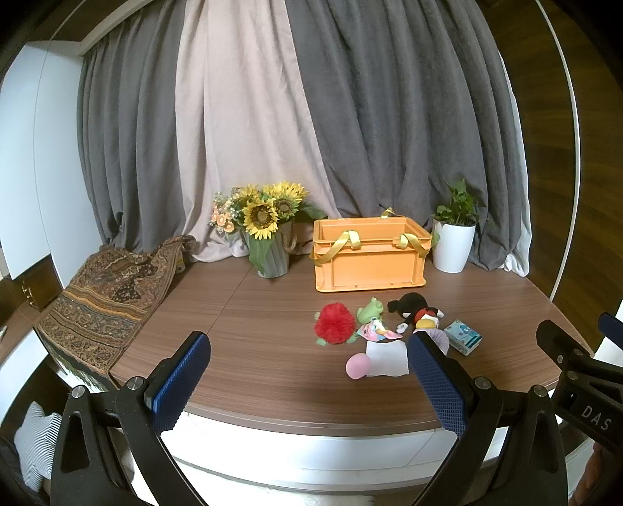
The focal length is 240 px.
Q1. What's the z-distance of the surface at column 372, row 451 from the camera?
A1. 32.4 cm

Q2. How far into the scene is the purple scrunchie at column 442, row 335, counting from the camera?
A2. 35.5 cm

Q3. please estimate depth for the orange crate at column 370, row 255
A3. 55.5 cm

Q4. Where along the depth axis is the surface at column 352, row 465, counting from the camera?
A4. 36.5 cm

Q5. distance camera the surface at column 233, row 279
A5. 71.3 cm

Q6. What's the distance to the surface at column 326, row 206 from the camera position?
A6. 76.6 cm

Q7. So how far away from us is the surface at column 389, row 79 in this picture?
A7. 54.7 cm

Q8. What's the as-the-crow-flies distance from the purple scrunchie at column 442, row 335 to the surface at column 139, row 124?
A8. 107.4 cm

